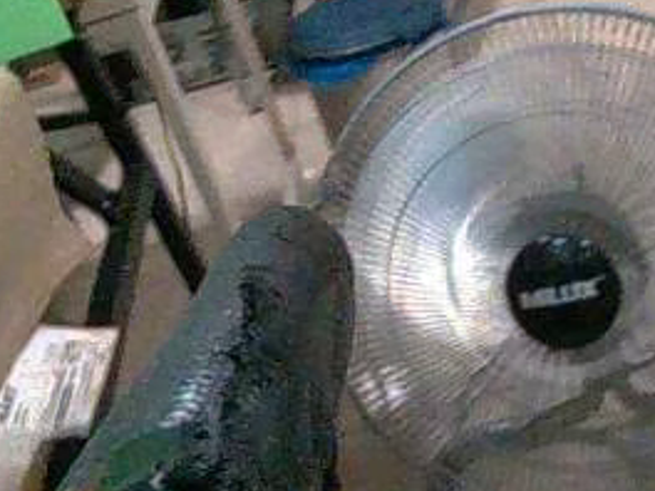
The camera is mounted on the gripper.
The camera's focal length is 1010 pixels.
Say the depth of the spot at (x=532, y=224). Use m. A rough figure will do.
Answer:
Approx. 0.78 metres.
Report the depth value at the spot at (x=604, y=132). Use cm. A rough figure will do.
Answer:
Approx. 77 centimetres.
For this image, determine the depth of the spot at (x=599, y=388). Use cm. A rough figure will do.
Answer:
Approx. 78 centimetres.
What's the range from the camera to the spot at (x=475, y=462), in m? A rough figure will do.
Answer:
Approx. 0.85 metres.
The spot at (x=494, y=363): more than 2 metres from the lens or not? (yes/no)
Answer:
No.
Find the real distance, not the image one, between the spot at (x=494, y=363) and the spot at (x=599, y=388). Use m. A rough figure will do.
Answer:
Approx. 0.08 metres.
